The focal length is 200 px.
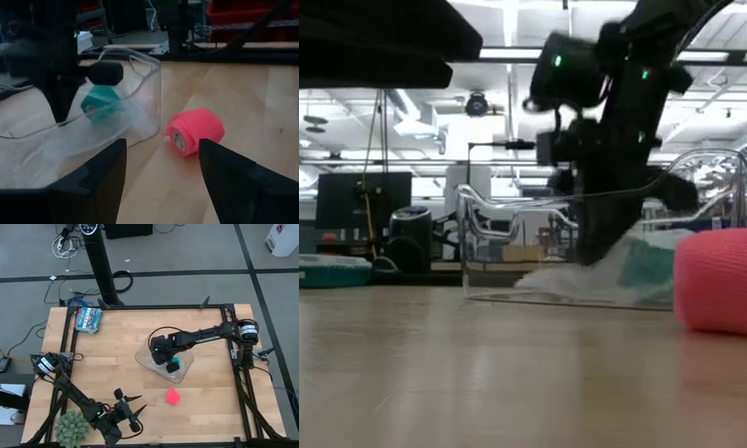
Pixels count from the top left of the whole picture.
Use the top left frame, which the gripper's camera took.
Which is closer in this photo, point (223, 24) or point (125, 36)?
point (223, 24)

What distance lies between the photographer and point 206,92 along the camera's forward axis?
0.41 m

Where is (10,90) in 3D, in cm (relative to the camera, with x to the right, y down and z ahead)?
(-38.5, -6.1, 54.5)

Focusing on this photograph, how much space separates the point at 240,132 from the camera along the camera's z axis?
0.30 metres

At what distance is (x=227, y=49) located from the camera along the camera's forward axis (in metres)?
0.51

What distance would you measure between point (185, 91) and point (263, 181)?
14.79 inches

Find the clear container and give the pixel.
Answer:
[130, 80]

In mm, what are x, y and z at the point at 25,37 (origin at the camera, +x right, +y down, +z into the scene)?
(-147, -88, 234)

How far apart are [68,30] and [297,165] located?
32.7cm

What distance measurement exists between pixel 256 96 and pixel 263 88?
0.04 metres

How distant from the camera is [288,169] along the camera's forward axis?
0.774ft

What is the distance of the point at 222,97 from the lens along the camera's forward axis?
38.8cm

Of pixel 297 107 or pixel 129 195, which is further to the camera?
pixel 297 107

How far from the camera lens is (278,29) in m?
1.51

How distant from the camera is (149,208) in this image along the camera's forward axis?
0.22m

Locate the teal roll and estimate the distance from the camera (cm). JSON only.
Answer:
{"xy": [100, 99], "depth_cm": 32.7}

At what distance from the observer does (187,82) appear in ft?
1.52

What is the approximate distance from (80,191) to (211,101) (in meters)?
0.36
